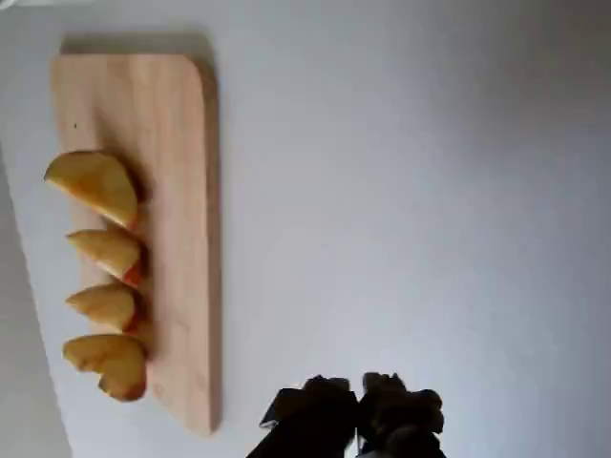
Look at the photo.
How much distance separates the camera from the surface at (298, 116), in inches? Roughly 5.1 inches
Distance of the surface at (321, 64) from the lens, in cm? Roughly 11.8 centimeters
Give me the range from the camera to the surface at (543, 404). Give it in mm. Roughly 113 millimeters
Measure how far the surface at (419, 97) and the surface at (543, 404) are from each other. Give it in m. Roughly 0.112 meters
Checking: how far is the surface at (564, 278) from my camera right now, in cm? Roughly 9.9 centimeters
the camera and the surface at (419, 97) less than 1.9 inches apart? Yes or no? No
